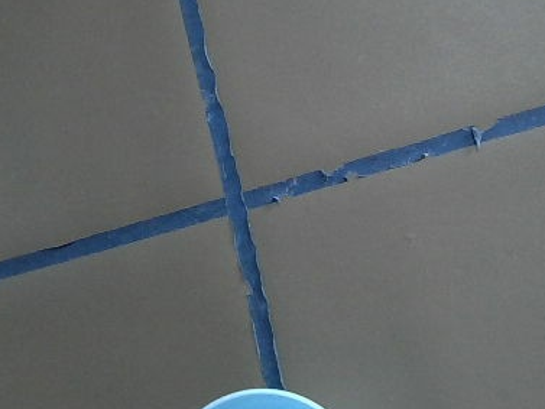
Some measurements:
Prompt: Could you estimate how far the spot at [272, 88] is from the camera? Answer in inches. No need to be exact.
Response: It's 14 inches away.

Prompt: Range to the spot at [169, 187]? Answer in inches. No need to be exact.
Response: The spot at [169, 187] sits about 14 inches away.

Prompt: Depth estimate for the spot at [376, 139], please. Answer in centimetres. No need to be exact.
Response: 34 centimetres.

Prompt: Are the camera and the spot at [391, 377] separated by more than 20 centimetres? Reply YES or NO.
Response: YES

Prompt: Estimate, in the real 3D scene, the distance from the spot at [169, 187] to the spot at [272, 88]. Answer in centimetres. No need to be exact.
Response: Best guess: 8 centimetres.

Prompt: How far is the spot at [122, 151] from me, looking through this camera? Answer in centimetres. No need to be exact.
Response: It's about 37 centimetres away.

